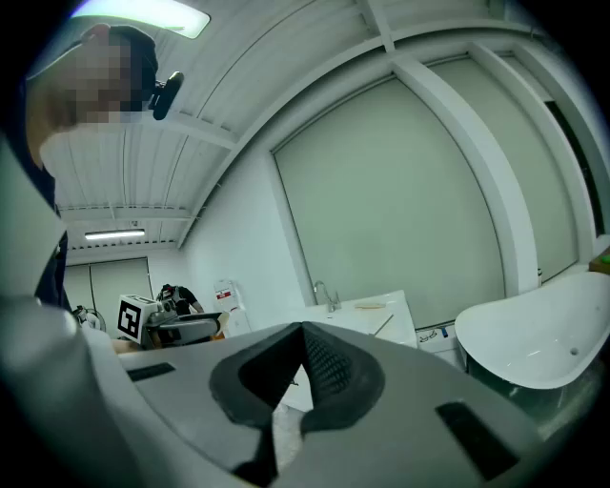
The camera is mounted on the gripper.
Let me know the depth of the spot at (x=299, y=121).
1196mm.
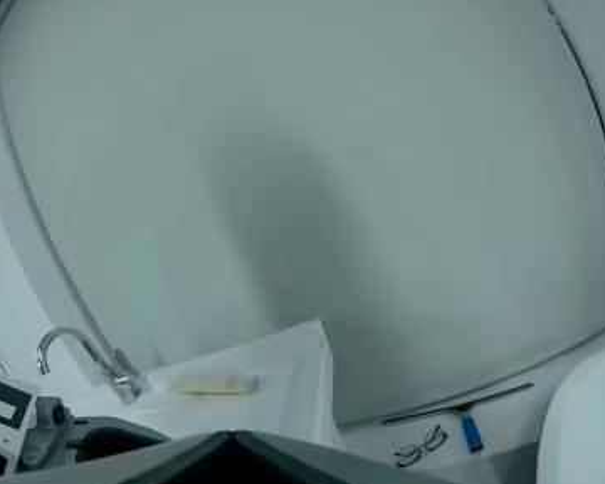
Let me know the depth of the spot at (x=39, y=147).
567mm.
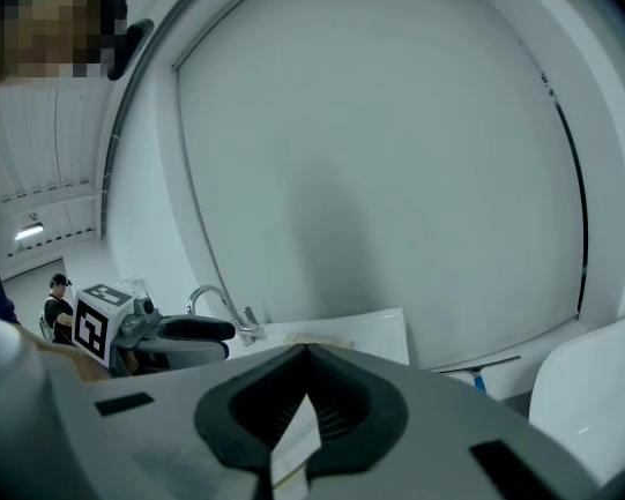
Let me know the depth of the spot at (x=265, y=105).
528mm.
